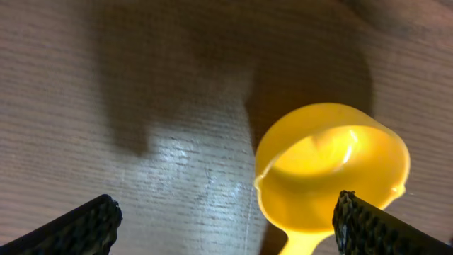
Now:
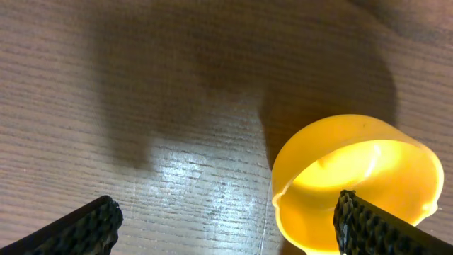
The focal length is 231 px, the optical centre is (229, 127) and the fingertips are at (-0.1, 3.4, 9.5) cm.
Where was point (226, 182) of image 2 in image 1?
[213, 168]
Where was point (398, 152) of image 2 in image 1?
[372, 139]
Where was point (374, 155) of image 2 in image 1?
[351, 141]
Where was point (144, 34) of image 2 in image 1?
[131, 23]
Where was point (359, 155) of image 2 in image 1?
[336, 142]
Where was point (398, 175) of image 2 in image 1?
[371, 160]
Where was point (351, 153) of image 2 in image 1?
[329, 140]
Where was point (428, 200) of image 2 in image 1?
[397, 183]
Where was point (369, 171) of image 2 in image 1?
[346, 157]
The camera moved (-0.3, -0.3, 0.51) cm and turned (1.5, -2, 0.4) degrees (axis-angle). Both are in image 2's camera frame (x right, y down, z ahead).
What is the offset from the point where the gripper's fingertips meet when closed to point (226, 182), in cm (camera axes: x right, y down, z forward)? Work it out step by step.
Same point in image 1: (213, 168)
Lens distortion: small
With the camera's turn undone = (213, 168) rotated by (-1.5, 2, -0.4) degrees = (221, 174)
Disparity in y = 174 - 182 = -8 px, too small to triangulate
Depth ≈ 12.2 cm
Right of the camera = (x - centre x) * depth / focal length = (226 - 229) * 12.2 / 231 = -0.2 cm
Down from the camera = (y - centre y) * depth / focal length = (182 - 127) * 12.2 / 231 = 2.9 cm
From the fingertips = (right, down, depth) - fingertips = (-0.2, 2.9, 12.2) - (-0.1, 3.4, 9.5) = (-0.1, -0.5, 2.7) cm
Between the fingers? no
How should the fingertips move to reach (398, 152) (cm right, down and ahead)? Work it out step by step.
Same point in image 1: (372, 139)
Lens distortion: small
With the camera's turn undone = (372, 139) rotated by (-1.5, 2, -0.4) degrees = (384, 144)
Disparity in x = 384 - 398 = -14 px
Pixels from centre = 384 - 229 = 155 px
Depth = (focal length * move right - pixels from centre * move ahead) / disparity = (231 * (-0.3) - 155 * 0.51) / (-14) = (-69.3 - 79.05) / (-14) = -148.35 / (-14) = 10.6 cm
Right of the camera ≈ 7.9 cm
Down from the camera ≈ 1.2 cm
From the fingertips = (right, down, depth) - fingertips = (7.9, 1.2, 10.6) - (-0.1, 3.4, 9.5) = (8.0, -2.2, 1.1) cm
Between the fingers? no
